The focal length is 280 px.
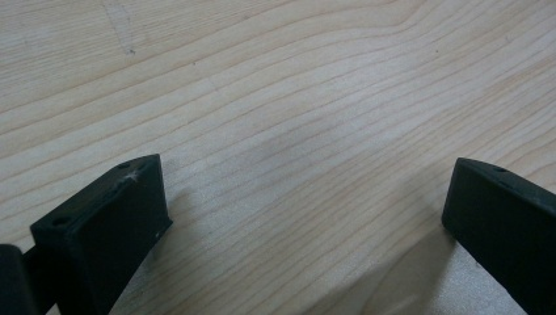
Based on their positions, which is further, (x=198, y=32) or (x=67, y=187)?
(x=198, y=32)

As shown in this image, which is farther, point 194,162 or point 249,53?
point 249,53

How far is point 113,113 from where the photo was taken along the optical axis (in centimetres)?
11.5

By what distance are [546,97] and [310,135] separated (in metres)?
0.104

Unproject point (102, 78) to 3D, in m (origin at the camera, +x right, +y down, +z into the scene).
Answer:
(-0.076, -0.034, 0.123)

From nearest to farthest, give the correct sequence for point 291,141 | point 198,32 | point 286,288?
point 286,288 < point 291,141 < point 198,32

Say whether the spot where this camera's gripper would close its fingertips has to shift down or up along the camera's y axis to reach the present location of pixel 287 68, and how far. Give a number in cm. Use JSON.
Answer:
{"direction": "up", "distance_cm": 4.6}

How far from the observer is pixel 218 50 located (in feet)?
0.425

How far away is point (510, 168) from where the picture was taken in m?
0.108

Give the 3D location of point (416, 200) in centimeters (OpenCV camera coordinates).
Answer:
(5.1, 1.6, 10.3)

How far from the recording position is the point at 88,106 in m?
0.117

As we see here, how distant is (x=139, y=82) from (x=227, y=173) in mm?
58

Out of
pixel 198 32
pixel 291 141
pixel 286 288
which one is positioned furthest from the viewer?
pixel 198 32

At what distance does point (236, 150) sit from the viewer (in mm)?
110

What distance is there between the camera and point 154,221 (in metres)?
0.080

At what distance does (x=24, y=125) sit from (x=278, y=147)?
102 mm

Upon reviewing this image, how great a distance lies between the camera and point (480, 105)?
118 mm

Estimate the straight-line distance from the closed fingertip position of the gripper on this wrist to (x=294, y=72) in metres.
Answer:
0.045

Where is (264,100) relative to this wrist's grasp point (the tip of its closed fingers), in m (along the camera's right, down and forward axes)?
(-0.016, -0.030, 0.006)

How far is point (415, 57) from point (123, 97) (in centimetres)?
12.9

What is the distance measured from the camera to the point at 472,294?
91 mm

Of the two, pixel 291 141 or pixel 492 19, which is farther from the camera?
pixel 492 19

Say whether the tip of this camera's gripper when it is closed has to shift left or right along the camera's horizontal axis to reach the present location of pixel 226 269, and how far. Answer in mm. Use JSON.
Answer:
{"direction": "left", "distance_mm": 27}

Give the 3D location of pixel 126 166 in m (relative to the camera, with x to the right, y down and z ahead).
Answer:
(-0.042, 0.003, 0.078)

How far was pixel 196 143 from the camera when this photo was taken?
11.1cm

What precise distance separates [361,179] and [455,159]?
0.128ft
